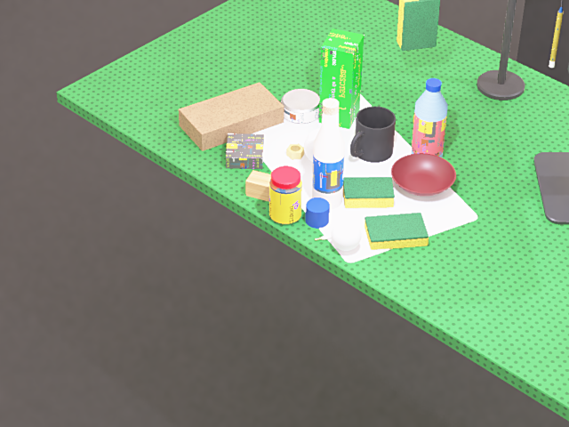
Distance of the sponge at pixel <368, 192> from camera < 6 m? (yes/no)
Yes
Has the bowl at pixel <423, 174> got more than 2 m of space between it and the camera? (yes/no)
Yes
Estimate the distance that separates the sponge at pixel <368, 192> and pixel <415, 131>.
0.18 m
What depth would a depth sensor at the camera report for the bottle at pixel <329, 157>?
2.56 m
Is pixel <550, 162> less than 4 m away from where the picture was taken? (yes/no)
Yes
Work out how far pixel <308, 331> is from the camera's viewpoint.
3.53 m
